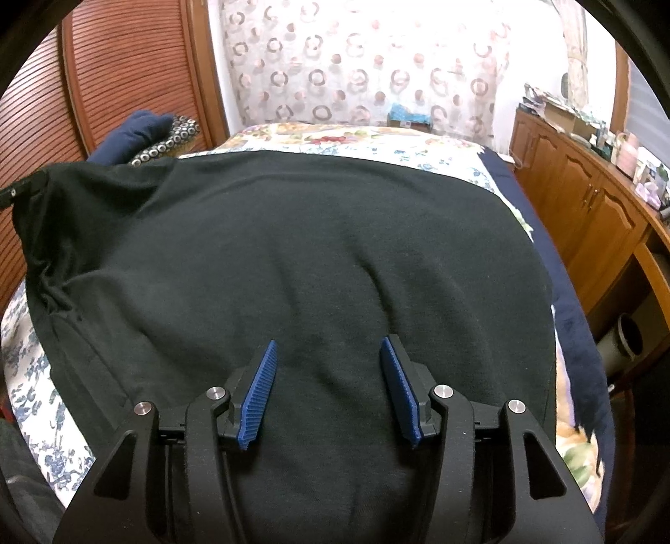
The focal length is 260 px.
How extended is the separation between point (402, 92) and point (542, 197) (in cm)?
125.6

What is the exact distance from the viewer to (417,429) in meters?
0.062

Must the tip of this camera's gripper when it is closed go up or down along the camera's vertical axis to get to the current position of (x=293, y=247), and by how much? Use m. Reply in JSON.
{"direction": "up", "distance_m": 0.056}

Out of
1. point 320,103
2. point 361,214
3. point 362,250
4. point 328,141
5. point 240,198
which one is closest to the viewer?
point 362,250

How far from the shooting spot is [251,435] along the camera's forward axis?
0.066 meters

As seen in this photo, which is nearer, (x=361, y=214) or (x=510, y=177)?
(x=361, y=214)

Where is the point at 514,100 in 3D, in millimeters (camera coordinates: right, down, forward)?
(1438, -1370, 1229)

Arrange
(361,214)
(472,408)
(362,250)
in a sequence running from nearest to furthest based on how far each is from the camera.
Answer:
1. (472,408)
2. (362,250)
3. (361,214)

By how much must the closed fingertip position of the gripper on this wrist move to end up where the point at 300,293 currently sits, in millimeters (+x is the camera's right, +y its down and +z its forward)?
(-16, -28, 11)

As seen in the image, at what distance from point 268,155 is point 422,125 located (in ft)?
5.598

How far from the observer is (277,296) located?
14.1 cm

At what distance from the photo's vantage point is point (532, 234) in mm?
585

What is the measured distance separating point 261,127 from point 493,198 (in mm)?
1439

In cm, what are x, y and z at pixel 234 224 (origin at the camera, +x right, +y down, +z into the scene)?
(-7.1, -4.0, 18.4)

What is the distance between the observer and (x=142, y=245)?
17.5cm

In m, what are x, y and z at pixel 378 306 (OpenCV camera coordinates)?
(0.026, 0.015, 0.132)

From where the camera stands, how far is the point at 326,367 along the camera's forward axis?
11.1 cm

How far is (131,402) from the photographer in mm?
91

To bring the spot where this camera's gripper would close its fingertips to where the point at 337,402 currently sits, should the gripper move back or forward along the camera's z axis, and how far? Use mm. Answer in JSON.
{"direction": "back", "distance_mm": 29}

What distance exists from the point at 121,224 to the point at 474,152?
4.433ft

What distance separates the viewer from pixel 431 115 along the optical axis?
1574mm

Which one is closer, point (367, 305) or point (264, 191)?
point (367, 305)

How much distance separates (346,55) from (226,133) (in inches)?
50.88

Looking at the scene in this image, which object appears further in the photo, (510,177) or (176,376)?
(510,177)

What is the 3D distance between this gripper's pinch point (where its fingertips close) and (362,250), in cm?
6.3

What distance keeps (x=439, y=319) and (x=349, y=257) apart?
0.212 ft

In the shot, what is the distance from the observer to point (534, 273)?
140 mm
